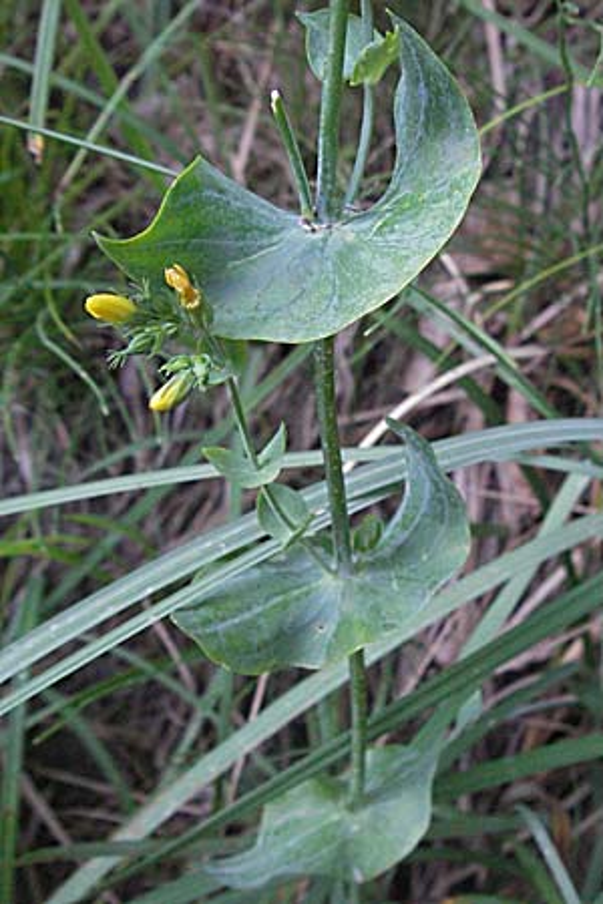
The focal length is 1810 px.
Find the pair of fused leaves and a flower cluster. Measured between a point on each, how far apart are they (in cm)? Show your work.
Pair of fused leaves: at (320, 258), depth: about 28.8 cm
Flower cluster: at (167, 332), depth: about 27.7 cm
Difference in the image plane: about 2.7 cm
Depth difference = 28.8 - 27.7 = 1.1 cm
Straight-line distance = sqrt(difference in the image plane^2 + depth difference^2) = sqrt(2.7^2 + 1.1^2) = 2.9 cm
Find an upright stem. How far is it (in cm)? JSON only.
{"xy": [332, 450], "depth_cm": 29.9}
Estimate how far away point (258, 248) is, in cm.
29.0
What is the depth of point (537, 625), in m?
0.356
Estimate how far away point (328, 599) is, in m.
0.323
